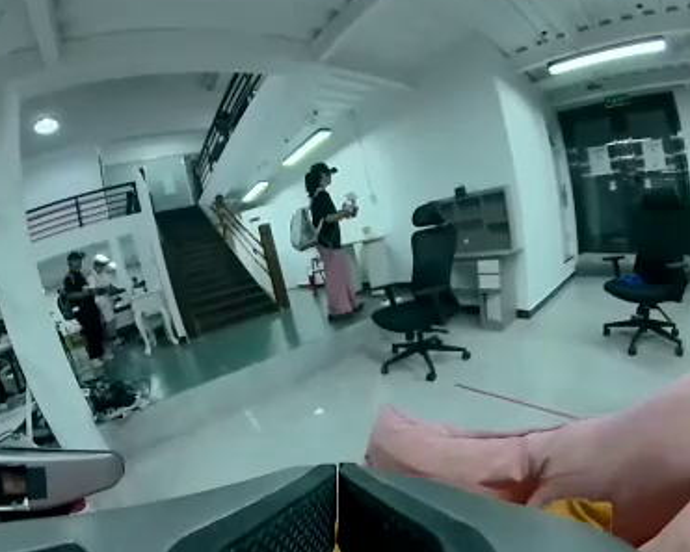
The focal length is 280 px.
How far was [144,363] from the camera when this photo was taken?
250.6 cm

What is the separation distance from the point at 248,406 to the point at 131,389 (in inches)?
33.80

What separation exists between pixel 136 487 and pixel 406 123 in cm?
404.9

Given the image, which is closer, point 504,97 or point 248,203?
point 504,97

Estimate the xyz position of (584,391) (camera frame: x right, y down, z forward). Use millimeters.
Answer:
(1385, 593, 1240)

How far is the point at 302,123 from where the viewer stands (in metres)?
3.824

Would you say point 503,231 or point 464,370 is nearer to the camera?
point 464,370

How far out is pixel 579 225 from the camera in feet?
12.673

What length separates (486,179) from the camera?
2575mm

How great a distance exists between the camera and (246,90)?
12.329ft

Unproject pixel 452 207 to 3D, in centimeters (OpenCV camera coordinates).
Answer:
(109.8, -72.6, 283.5)

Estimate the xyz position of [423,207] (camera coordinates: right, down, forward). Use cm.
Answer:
(58.7, -52.9, 212.4)

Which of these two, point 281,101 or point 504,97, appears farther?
point 281,101

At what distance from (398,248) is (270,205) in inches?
132.59

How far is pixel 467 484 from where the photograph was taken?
0.346 metres

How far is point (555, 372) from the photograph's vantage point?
1.499 meters

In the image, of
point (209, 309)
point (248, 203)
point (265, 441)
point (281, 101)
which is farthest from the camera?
point (248, 203)

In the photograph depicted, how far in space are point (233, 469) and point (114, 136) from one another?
23.346ft

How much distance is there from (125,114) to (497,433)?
7643mm

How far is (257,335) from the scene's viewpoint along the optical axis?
2.771 meters

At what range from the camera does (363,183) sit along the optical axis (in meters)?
3.854

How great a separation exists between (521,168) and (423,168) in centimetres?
103.5

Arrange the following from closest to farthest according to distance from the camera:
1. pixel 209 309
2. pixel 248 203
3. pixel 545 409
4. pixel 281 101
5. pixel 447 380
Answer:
pixel 545 409
pixel 447 380
pixel 281 101
pixel 209 309
pixel 248 203
